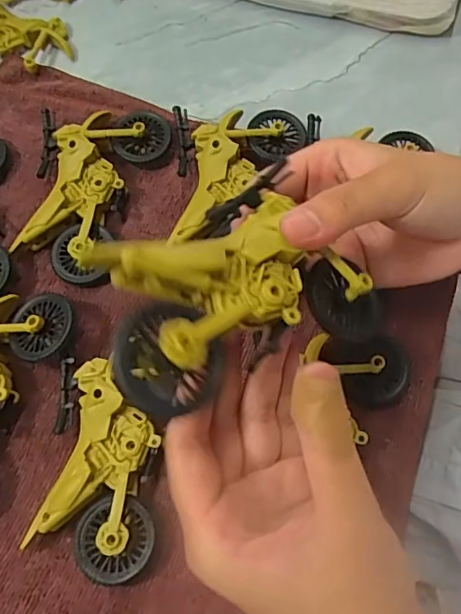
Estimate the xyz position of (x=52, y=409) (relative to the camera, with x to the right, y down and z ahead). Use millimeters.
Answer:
(-93, 54, 282)

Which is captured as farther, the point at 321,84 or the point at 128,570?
the point at 321,84

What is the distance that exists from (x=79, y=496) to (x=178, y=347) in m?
0.129

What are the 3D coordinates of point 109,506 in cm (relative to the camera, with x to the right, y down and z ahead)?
(-5.7, 9.4, 25.4)

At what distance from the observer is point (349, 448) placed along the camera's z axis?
166 mm

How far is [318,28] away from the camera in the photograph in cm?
37.1

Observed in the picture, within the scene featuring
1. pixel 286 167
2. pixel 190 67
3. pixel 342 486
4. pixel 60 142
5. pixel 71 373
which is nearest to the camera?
pixel 342 486

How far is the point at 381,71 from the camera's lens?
352 millimetres

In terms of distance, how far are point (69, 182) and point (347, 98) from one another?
0.632 feet

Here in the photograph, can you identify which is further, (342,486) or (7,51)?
(7,51)

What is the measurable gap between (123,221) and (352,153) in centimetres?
15.1

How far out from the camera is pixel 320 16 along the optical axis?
36.8 centimetres

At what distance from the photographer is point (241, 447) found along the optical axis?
0.683 ft

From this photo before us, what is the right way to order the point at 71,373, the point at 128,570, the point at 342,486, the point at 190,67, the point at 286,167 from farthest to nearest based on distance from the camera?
1. the point at 190,67
2. the point at 71,373
3. the point at 128,570
4. the point at 286,167
5. the point at 342,486

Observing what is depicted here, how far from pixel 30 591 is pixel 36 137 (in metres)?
0.257

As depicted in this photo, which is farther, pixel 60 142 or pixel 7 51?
pixel 7 51

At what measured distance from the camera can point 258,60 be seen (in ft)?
1.190

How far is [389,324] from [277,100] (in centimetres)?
17.6

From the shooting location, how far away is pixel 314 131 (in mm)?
314

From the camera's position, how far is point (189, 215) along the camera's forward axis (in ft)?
0.974

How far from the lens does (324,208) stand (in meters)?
0.190

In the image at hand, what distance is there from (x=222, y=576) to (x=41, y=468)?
0.131m

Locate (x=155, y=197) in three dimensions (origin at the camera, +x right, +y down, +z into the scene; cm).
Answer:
(-4.6, -6.8, 32.1)
